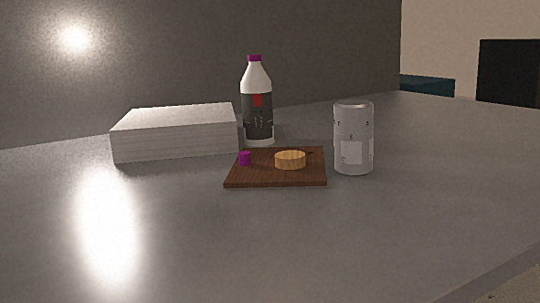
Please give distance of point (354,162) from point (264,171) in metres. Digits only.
0.154
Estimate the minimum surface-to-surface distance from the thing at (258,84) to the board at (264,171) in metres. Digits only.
0.037
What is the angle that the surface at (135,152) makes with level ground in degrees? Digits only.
90
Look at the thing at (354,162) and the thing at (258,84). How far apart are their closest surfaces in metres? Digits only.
0.212
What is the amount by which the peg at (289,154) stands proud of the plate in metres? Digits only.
0.019
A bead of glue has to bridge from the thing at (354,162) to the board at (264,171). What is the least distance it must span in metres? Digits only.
0.016
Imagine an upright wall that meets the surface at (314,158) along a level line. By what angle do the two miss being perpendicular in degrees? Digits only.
3
